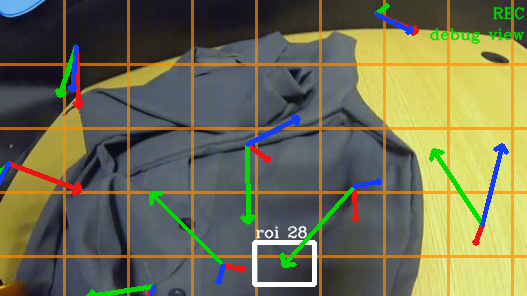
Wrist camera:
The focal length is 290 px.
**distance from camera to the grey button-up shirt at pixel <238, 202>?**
About 249 millimetres.

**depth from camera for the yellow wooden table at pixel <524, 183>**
About 187 millimetres.

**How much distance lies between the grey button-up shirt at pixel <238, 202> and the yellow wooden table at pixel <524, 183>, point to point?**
About 279 millimetres.

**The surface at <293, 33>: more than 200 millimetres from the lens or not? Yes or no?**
Yes.

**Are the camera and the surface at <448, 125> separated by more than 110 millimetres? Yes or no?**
Yes.

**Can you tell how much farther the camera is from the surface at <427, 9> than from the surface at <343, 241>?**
About 258 millimetres.

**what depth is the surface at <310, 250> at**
About 192 millimetres.

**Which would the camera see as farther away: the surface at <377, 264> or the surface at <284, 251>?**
The surface at <284, 251>.

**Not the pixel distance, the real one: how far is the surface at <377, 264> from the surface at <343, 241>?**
About 31 millimetres.

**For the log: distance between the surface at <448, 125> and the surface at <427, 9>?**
About 361 millimetres.

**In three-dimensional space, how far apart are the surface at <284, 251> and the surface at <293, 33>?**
About 507 millimetres.

